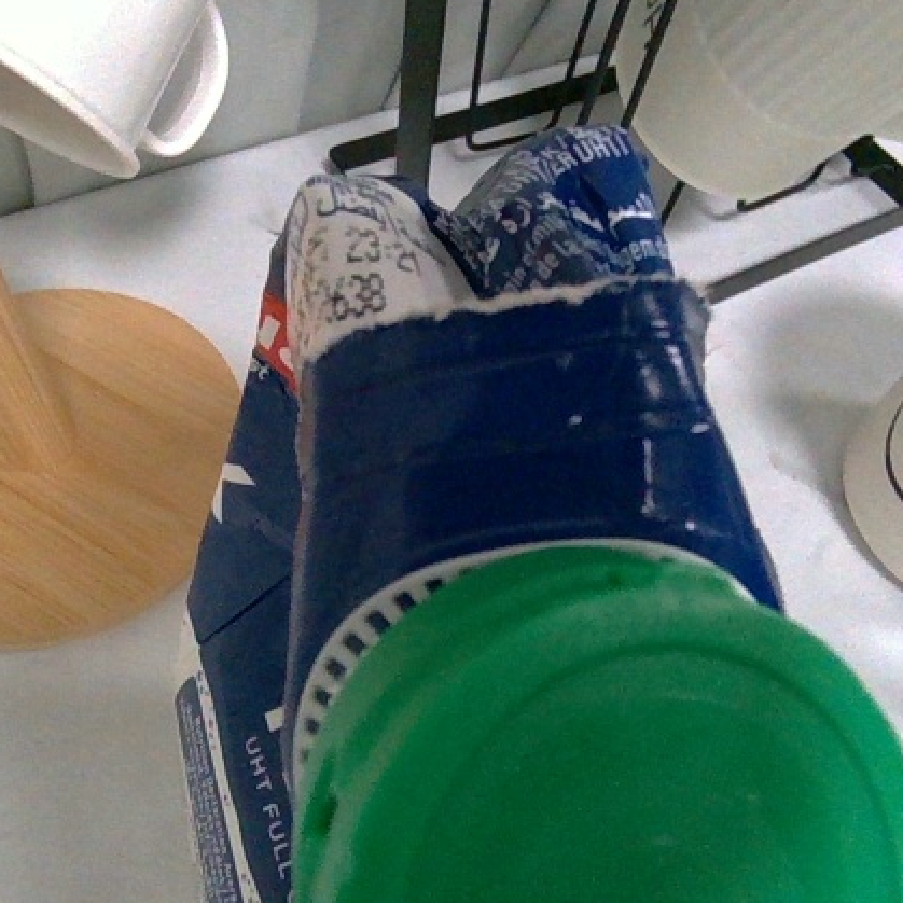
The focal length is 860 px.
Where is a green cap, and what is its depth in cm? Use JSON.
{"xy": [591, 755], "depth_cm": 5.6}
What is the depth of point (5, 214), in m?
0.324
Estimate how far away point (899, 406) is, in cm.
26.1
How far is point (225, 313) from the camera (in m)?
0.311
